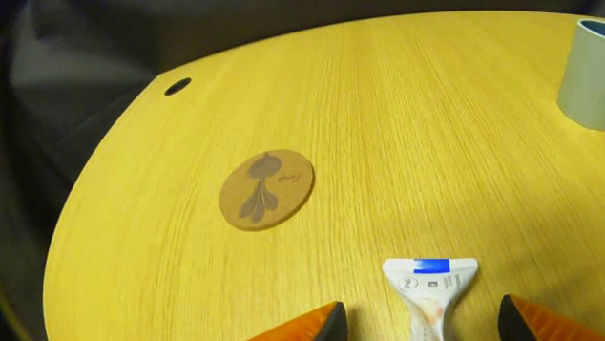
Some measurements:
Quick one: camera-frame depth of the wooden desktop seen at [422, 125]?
9.1 in
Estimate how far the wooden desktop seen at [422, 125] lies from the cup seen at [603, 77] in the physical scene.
6.1 in
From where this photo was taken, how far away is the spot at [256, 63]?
18.1 in
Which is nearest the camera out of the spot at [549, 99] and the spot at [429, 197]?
The spot at [429, 197]
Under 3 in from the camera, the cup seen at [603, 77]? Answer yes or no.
No
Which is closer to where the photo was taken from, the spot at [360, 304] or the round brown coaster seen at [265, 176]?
The spot at [360, 304]
